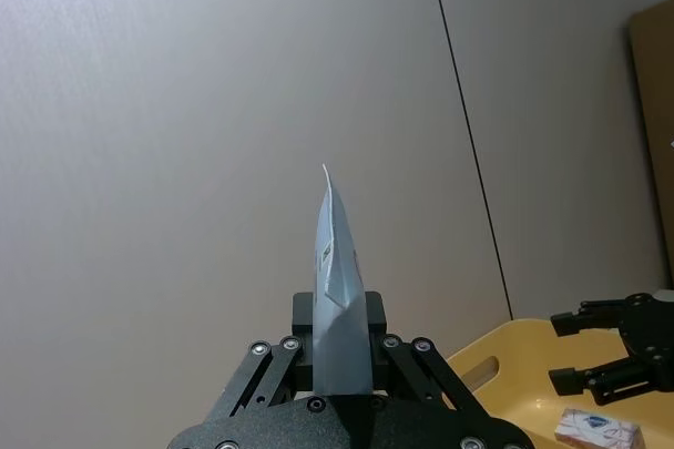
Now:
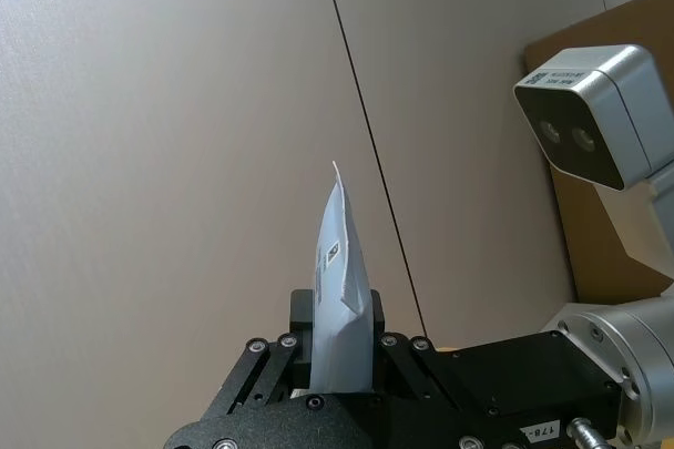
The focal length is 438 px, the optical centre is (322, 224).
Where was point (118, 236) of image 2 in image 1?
[242, 192]
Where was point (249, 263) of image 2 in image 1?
[351, 223]
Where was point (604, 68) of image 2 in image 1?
out of view
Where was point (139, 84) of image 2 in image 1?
[262, 57]
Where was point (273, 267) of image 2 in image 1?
[371, 229]
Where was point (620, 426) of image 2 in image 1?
out of view
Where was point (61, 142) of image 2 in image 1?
[200, 107]
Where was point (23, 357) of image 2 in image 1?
[169, 289]
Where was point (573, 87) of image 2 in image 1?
out of view
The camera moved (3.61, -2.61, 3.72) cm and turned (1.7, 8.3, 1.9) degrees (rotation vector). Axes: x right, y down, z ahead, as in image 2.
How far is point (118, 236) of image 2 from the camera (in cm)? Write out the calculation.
In image 1: (242, 192)
Lens distortion: small
Corrected for the turn = (242, 192) rotated by (-1.7, -8.3, -1.9) degrees = (174, 208)
Shift in x = 174 - 118 = 56 px
Pixels from centre = 174 - 322 = -148 px
Depth = (focal length * move right - pixels from centre * move ahead) / shift = (438 * 3.61 - (-148) * 3.72) / 56 = (1581.18 - (-550.56)) / 56 = 2131.74 / 56 = 38.1 cm
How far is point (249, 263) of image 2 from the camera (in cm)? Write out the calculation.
In image 1: (351, 223)
Lens distortion: small
Corrected for the turn = (351, 223) rotated by (-1.7, -8.3, -1.9) degrees = (288, 236)
Shift in x = 288 - 249 = 39 px
Pixels from centre = 288 - 322 = -34 px
Depth = (focal length * move right - pixels from centre * move ahead) / shift = (438 * 3.61 - (-34) * 3.72) / 39 = (1581.18 - (-126.48)) / 39 = 1707.66 / 39 = 43.8 cm
